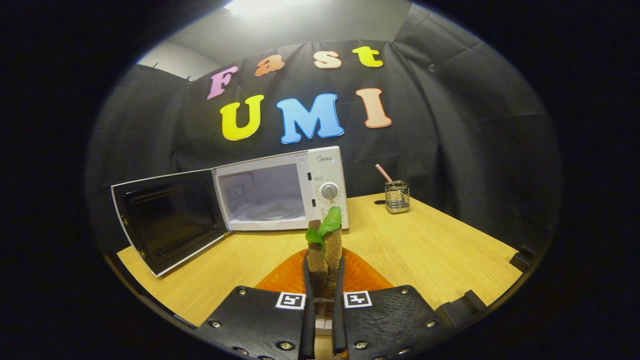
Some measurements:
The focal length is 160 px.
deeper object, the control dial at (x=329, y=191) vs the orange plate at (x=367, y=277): the control dial
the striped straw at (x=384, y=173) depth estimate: 0.56 m
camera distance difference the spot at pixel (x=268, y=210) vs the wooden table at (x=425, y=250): 0.29 m
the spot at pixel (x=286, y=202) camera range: 0.54 m
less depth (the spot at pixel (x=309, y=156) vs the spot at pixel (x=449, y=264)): the spot at pixel (x=449, y=264)
